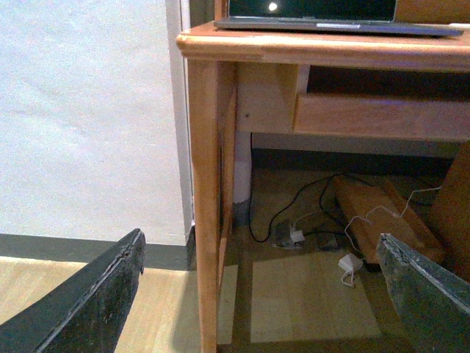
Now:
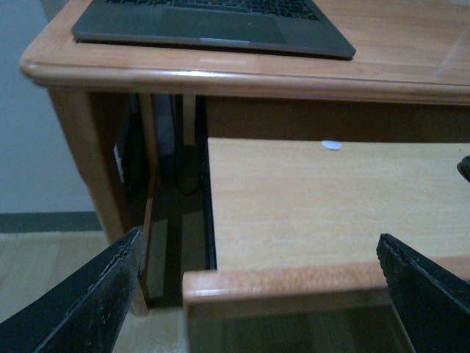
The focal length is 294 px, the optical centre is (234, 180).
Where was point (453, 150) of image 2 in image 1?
out of view
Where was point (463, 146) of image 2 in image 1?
out of view
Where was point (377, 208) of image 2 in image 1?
out of view
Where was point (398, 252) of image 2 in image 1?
on the gripper
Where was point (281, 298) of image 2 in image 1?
hidden
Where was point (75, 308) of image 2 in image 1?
on the gripper
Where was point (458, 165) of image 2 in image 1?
out of view
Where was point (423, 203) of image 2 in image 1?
out of view
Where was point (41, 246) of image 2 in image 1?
hidden
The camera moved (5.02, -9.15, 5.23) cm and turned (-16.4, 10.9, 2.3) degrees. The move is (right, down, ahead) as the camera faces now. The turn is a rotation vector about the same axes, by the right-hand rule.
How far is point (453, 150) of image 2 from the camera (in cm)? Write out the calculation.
In image 1: out of view, so can't triangulate
Depth by eye ≈ 37.3 cm
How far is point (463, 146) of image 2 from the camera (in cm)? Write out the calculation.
In image 1: out of view, so can't triangulate
Depth by eye ≈ 38.1 cm
